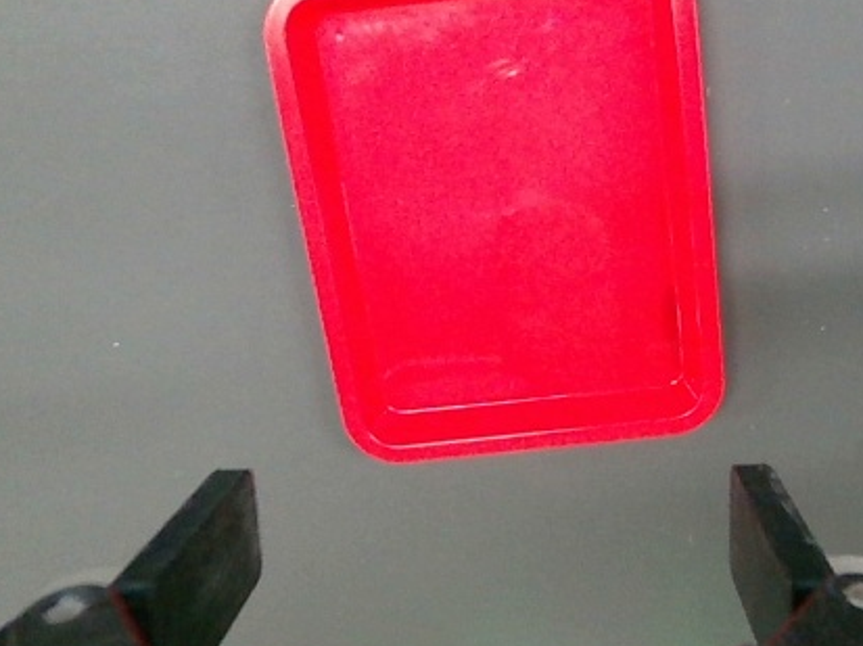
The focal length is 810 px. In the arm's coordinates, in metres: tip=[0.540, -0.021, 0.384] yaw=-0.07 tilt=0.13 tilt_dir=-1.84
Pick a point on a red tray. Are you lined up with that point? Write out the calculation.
Red tray: pixel (492, 111)
Going straight down, the gripper lands at: (547, 180)
Error right in the image ≈ -0.035 m
Error up in the image ≈ 0.047 m
Image right, in the arm's axes = (cos(yaw), sin(yaw)) = (cos(-0.07), sin(-0.07)) = (0.998, -0.070)
Image up, in the arm's axes = (-sin(yaw), cos(yaw)) = (0.070, 0.998)
Move = error right × image right + error up × image up = -0.035 × (0.998, -0.070) + 0.047 × (0.070, 0.998) = (-0.032, 0.049) m
New position = tip + move = (0.540, -0.021) + (-0.032, 0.049) = (0.508, 0.028) m
Length of the move = √((-0.032)² + 0.049²) = 0.059 m
Lined up (within 0.02 m)? 0.059 ≥ 0.02, so no
